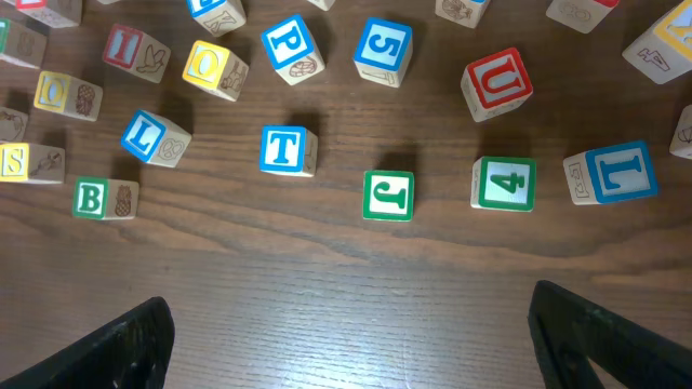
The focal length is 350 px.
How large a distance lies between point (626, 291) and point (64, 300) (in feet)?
1.376

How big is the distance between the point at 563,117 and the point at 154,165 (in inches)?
11.89

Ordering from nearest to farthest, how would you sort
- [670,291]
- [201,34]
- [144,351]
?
[144,351]
[670,291]
[201,34]

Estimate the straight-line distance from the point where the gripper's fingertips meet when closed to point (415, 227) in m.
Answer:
0.153

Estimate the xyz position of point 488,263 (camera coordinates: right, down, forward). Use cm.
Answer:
(9.5, 4.6, 22.8)

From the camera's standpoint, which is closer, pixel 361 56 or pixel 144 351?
pixel 144 351

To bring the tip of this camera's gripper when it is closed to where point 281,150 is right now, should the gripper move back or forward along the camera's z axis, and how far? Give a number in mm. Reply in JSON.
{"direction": "forward", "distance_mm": 134}

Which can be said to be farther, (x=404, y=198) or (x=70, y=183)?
(x=70, y=183)

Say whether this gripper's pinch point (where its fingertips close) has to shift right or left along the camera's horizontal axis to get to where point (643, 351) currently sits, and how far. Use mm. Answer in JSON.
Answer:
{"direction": "right", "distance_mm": 52}

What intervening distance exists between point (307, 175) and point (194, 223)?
102mm

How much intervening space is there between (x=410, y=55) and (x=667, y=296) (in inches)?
8.50

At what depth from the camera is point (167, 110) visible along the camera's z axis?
11.15 inches

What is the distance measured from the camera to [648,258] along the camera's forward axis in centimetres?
20.9

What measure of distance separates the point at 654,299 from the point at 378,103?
20.9 cm

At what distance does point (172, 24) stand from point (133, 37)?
40 millimetres

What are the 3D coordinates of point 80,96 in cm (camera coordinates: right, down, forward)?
(-21.0, -7.7, 27.9)

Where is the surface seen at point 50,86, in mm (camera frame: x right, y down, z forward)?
(-229, -83, 272)

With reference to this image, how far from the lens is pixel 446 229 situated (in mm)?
235

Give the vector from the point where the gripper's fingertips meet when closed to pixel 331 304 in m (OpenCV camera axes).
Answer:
(-0.008, 0.044, 0.153)

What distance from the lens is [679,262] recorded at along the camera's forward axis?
0.677ft

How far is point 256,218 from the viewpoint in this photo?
0.263m

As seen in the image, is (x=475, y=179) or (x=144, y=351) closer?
(x=144, y=351)

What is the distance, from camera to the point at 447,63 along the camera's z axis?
0.786ft

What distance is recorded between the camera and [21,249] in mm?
308

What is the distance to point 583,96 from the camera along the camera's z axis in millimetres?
221

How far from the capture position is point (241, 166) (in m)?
0.267

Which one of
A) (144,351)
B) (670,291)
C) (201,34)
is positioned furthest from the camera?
(201,34)
